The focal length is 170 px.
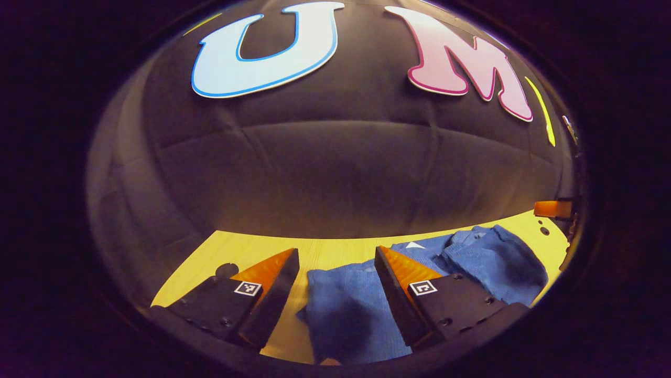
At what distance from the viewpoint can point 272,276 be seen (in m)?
0.09

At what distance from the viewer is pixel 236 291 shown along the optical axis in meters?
0.06

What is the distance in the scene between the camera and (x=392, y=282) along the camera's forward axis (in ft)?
0.29

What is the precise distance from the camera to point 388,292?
0.301ft

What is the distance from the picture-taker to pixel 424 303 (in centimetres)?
5.5

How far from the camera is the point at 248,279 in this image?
84mm

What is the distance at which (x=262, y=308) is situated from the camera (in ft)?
0.20

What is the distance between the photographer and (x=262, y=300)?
0.219ft
